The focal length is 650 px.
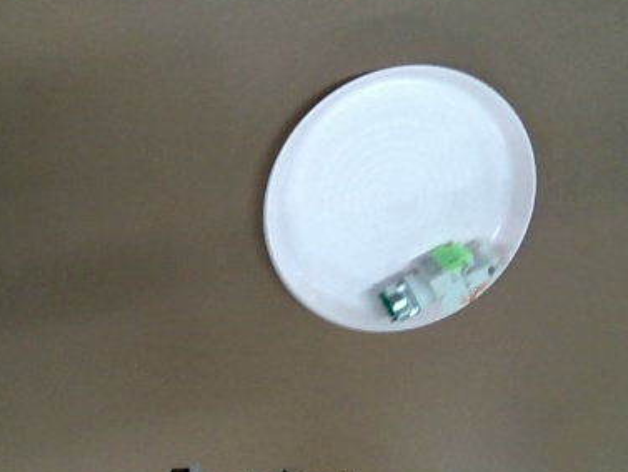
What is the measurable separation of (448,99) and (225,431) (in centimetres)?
29.6

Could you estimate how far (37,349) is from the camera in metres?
0.444

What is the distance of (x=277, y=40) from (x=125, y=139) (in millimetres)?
112

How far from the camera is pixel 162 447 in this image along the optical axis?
49.4 centimetres

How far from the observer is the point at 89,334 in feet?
1.469

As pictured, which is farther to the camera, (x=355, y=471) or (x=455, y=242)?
(x=355, y=471)

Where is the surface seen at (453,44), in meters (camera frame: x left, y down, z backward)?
(-0.087, -0.120, -0.425)

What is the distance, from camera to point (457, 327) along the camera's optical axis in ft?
1.653

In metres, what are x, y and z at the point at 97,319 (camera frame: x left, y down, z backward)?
(0.154, 0.059, -0.445)

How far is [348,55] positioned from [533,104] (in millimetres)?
132

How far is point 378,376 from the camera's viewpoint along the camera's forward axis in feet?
1.665

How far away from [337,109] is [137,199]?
142mm

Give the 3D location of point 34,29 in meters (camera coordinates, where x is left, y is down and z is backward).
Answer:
(0.164, -0.121, -0.373)

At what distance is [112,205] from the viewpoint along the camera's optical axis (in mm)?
419

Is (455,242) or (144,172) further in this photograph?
(455,242)

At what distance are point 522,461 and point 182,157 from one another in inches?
15.57

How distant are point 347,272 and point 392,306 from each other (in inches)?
1.55

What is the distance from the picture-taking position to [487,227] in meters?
0.470

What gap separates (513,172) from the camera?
1.494ft

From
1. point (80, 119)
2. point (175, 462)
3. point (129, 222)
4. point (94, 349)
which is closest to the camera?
point (80, 119)

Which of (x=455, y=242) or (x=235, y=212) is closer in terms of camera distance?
(x=235, y=212)

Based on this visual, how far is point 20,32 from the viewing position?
0.372m

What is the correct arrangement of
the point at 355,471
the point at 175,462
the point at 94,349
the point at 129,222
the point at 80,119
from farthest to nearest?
the point at 355,471, the point at 175,462, the point at 94,349, the point at 129,222, the point at 80,119
